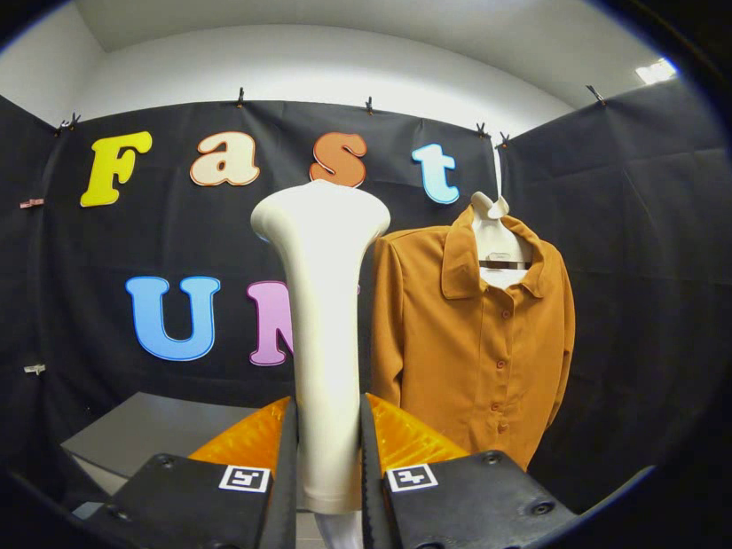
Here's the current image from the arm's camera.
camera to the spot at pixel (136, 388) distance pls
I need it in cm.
70.0 centimetres.

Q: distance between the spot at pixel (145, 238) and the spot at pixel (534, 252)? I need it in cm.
105.7 centimetres.

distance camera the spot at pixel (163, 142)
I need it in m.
0.739 metres.

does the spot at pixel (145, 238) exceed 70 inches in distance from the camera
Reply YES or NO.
NO.

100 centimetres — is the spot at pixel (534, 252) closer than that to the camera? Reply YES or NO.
YES.

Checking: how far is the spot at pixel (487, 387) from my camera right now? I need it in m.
0.441 metres.

